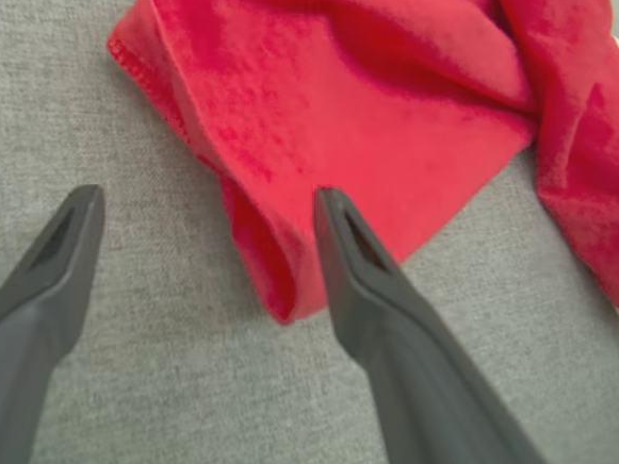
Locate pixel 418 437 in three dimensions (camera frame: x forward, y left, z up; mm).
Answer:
(71, -13, -25)

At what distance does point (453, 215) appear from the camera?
17.4 cm

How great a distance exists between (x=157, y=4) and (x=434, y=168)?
0.101 m

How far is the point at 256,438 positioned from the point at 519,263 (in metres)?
0.124

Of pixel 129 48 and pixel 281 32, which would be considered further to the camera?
pixel 281 32

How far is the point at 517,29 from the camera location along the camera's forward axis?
0.667 ft

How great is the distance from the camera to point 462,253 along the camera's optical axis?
18.7cm

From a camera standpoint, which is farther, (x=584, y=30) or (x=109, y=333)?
(x=584, y=30)

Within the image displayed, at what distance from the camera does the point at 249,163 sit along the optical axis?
0.433 ft

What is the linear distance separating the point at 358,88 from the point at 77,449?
0.412 ft

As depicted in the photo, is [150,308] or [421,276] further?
[421,276]

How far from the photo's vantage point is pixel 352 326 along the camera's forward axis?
9.2 cm

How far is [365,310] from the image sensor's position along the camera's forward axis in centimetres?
8.8

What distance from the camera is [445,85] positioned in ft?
0.608

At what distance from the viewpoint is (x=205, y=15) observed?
124mm

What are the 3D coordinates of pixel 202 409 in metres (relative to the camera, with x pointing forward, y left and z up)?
(0.117, 0.023, -0.039)

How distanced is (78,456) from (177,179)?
0.065 meters
